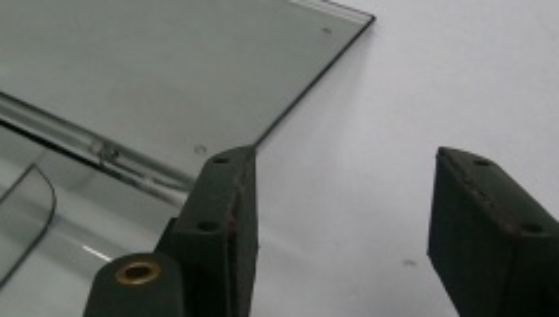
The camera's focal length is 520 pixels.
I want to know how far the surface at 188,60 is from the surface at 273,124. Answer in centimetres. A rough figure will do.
5
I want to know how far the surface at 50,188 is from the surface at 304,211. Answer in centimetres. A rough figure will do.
9
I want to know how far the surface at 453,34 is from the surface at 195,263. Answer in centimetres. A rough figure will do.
18
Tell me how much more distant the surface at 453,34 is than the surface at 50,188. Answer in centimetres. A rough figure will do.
3
